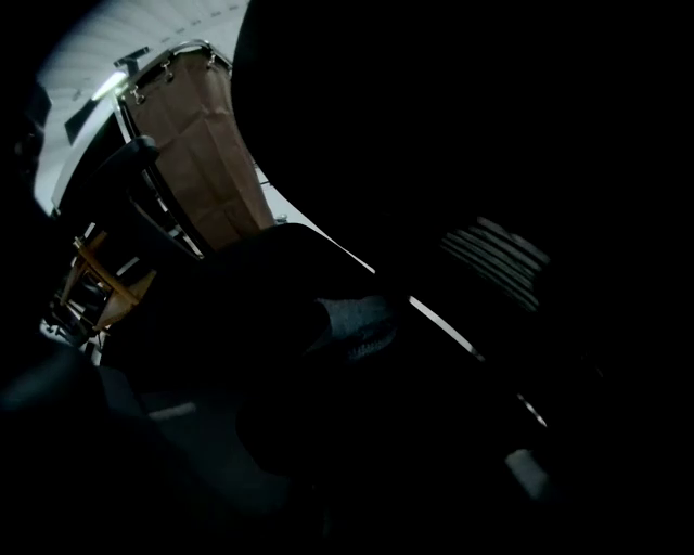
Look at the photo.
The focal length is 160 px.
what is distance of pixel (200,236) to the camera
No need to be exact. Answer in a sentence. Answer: The picture puts pixel (200,236) at a depth of 53 cm.
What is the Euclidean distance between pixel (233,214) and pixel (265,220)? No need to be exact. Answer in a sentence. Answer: From pixel (233,214) to pixel (265,220) it is 17 cm.
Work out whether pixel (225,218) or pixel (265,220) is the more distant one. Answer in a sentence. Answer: Between pixel (225,218) and pixel (265,220), the object deeper in the scene is pixel (265,220).
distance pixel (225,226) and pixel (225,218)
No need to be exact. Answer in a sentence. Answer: Measured in 3D, the distance from pixel (225,226) to pixel (225,218) is 3 cm.
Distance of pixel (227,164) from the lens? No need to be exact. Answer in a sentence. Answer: Along the camera's viewing axis, pixel (227,164) is 41 cm out.
